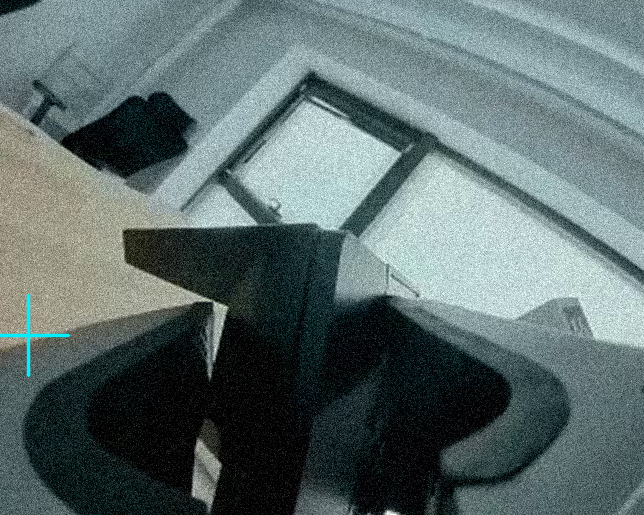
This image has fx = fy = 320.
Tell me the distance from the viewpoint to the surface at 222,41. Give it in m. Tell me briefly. The surface at 222,41 sits 1.85 m from the camera.
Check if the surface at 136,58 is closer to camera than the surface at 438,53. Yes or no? No.
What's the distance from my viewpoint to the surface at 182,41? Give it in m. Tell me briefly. Looking through the camera, the surface at 182,41 is about 1.64 m away.
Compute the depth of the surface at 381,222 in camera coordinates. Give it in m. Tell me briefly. Relative to the camera, the surface at 381,222 sits at a depth of 1.62 m.
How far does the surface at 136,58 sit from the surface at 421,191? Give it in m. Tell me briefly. Going straight from the surface at 421,191 to the surface at 136,58 covers 2.27 m.
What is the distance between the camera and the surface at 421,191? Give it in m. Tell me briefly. Along the camera's viewing axis, the surface at 421,191 is 1.62 m out.
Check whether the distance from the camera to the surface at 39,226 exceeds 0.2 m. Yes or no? Yes.
